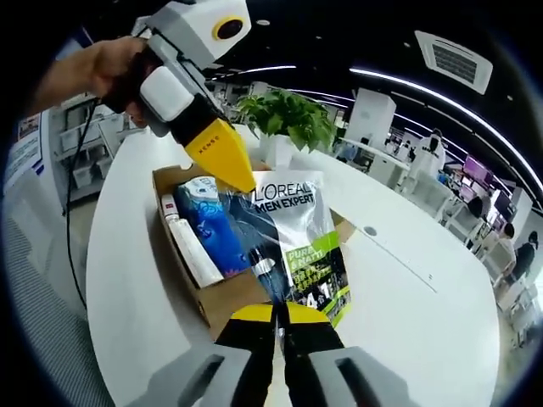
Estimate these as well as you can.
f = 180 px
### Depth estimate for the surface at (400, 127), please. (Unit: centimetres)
475 cm

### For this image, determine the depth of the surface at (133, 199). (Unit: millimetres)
330 mm

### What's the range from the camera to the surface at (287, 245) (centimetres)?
12 cm

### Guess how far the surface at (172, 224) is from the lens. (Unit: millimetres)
211 mm

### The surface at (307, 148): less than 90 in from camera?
Yes

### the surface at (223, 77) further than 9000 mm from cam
No

